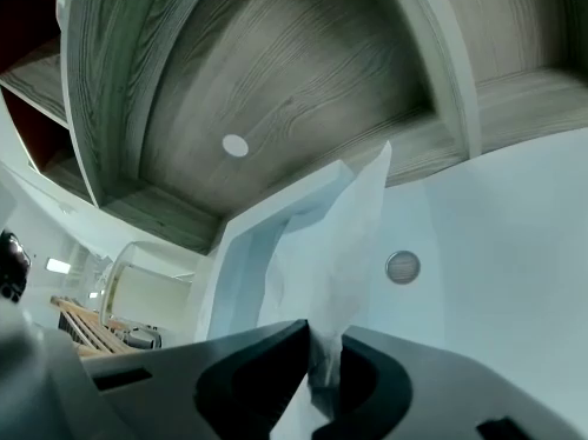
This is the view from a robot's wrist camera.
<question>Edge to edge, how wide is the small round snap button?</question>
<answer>0.03 m</answer>
